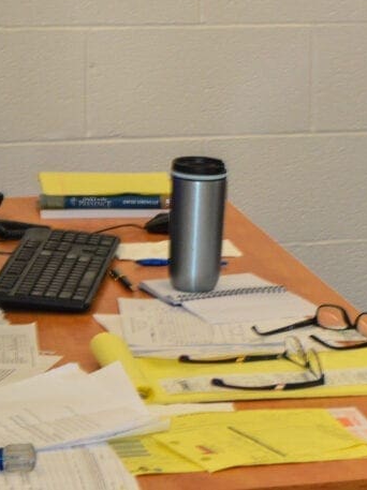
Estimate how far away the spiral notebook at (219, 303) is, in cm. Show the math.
Edges: (154, 297), (311, 302)
True span ≈ 24.0 cm
Span in the image = √((311 - 154)² + (302 - 297)²) = 157 px
Focal length ≈ 2590 px
Depth = focal length × true span / span in the image = 2590 × 24.0 / 157 = 395.9 cm
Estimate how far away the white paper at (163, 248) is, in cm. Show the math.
Edges: (116, 251), (239, 248)
True span ≈ 19.9 cm
Span in the image = √((239 - 116)² + (251 - 248)²) = 123 px
Depth = focal length × true span / span in the image = 2590 × 19.9 / 123 = 419.0 cm
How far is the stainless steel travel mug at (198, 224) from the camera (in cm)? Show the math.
Edges: (200, 156), (195, 293)
True span ≈ 21.1 cm
Span in the image = √((200 - 195)² + (293 - 156)²) = 137 px
Depth = focal length × true span / span in the image = 2590 × 21.1 / 137 = 398.9 cm
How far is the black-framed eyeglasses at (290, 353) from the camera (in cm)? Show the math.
Edges: (178, 360), (325, 382)
True span ≈ 21.3 cm
Span in the image = √((325 - 178)² + (382 - 360)²) = 149 px
Depth = focal length × true span / span in the image = 2590 × 21.3 / 149 = 370.2 cm
